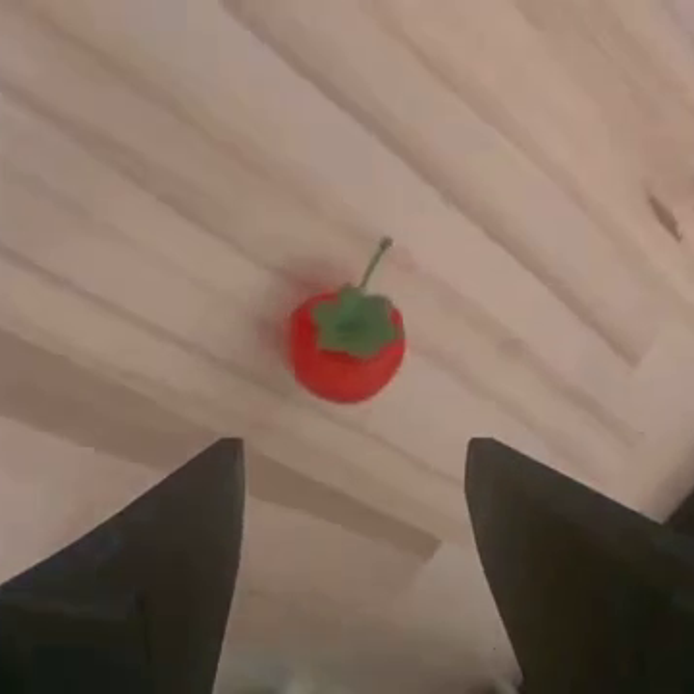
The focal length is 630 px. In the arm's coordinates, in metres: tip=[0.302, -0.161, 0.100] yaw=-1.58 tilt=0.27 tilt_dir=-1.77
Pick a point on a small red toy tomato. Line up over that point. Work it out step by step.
Small red toy tomato: pixel (346, 324)
Going straight down, the gripper lands at: (249, 274)
Offset right in the image ≈ 0.025 m
Offset up in the image ≈ -0.010 m
Image right, in the arm's axes = (cos(yaw), sin(yaw)) = (cos(-1.58), sin(-1.58)) = (-0.009, -1.000)
Image up, in the arm's axes = (-sin(yaw), cos(yaw)) = (1.000, -0.009)
Move = offset right * image right + offset up * image up = 0.025 * (-0.009, -1.000) + (-0.010) * (1.000, -0.009) = (-0.010, -0.025) m
Goal = tip + move = (0.302, -0.161) + (-0.010, -0.025) = (0.292, -0.186) m
Distance to move = sqrt((-0.010)^2 + (-0.025)^2) = 0.027 m
Lined up before the move (within 0.02 m)? 0.027 >= 0.02, so no
